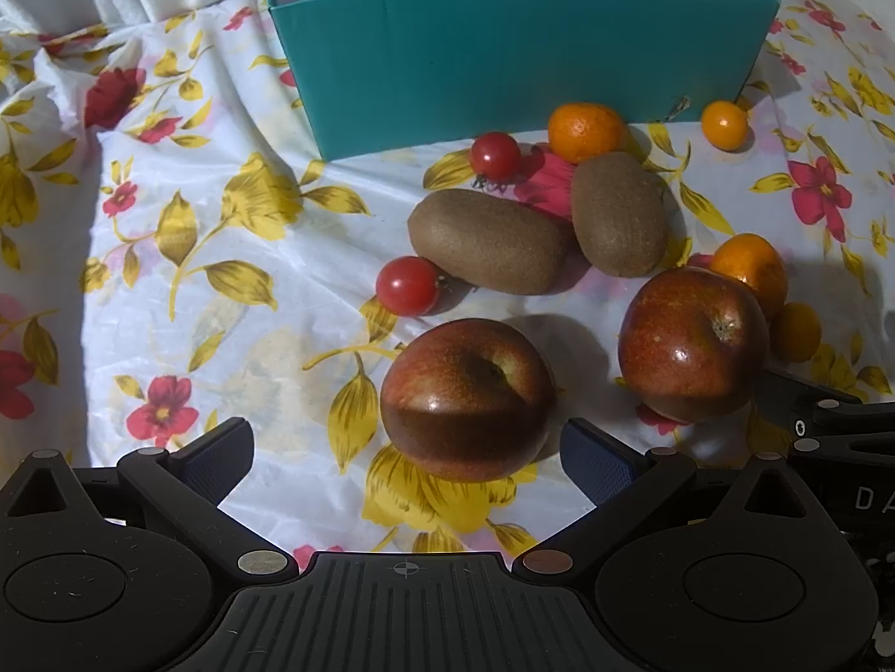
Would 'it's to the left of the russet apple-like fruit seen at [469, 396]' be a correct hint for locating the red apple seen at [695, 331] in this photo?
A. yes
B. no
-> B
Suppose the image is rotated 180 degrees. Which of the red apple or the orange seen at [581, 130] would end up nearer the bottom edge?
A. the orange
B. the red apple
-> A
Scanning the photo from left to right, which object comes up first: the red apple or the russet apple-like fruit seen at [469, 396]?
A. the russet apple-like fruit
B. the red apple
-> A
If someone who confuses left with right were asked to point at the object on the left here, which would they point at, the orange seen at [581, 130] or the red cherry tomato seen at [408, 282]?
A. the red cherry tomato
B. the orange
-> B
Reading the photo as a north-up map, which of the russet apple-like fruit seen at [469, 396] or the red cherry tomato seen at [408, 282] would you reach first when walking in from its northern edge?
A. the red cherry tomato
B. the russet apple-like fruit
-> A
